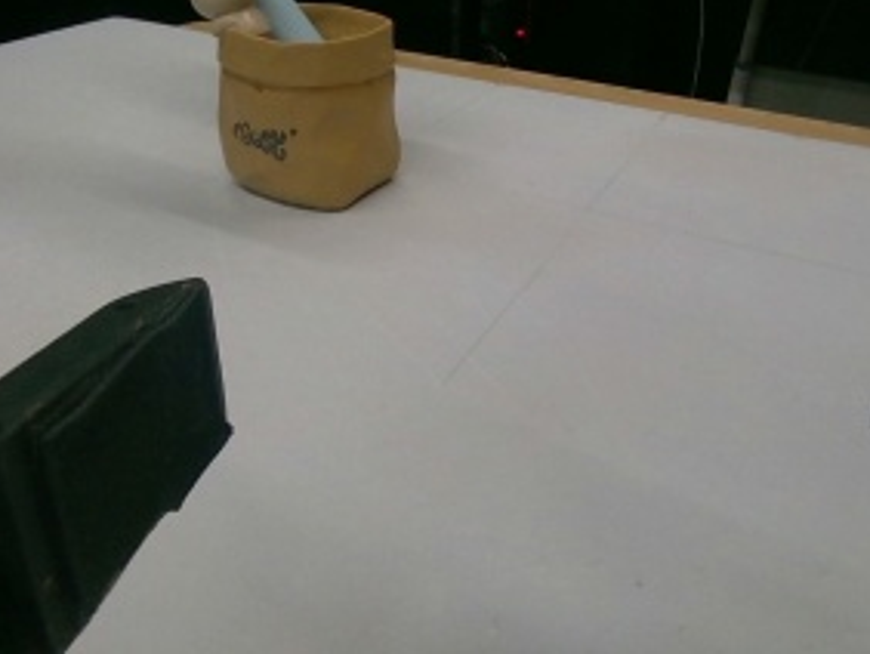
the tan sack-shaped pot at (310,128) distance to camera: 28.6 centimeters.
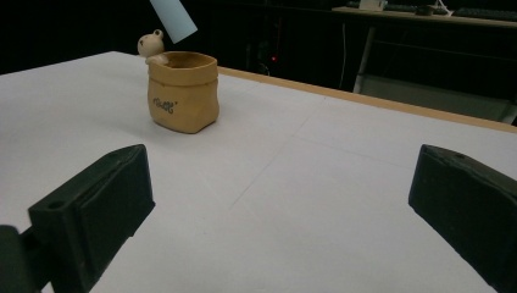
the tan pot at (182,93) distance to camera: 28.2 centimeters.
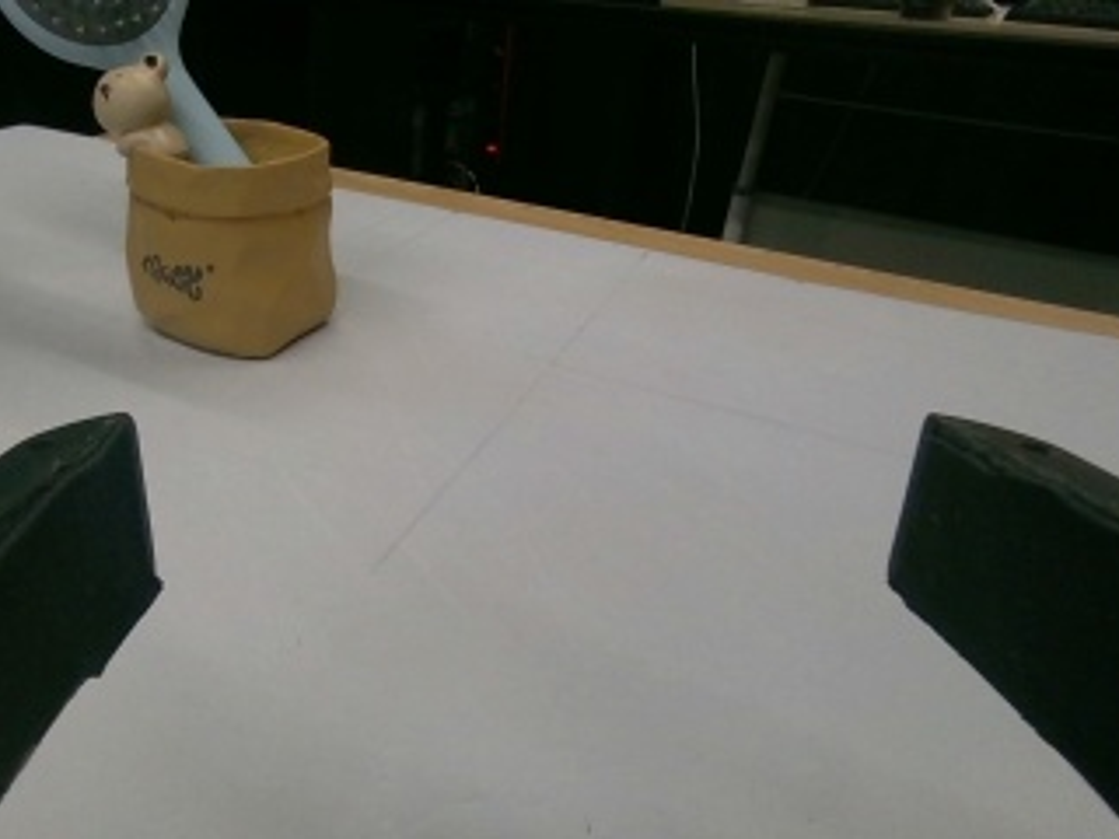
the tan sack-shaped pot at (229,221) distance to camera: 27.2 centimeters.
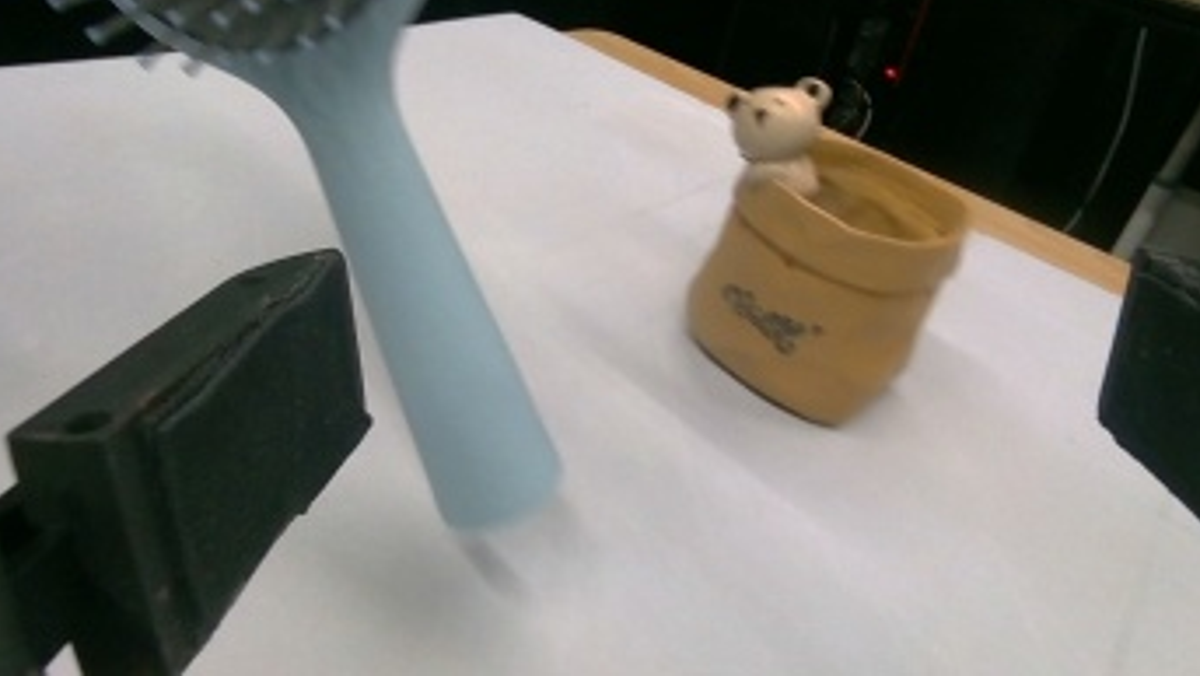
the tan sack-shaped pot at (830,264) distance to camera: 23.4 centimeters.
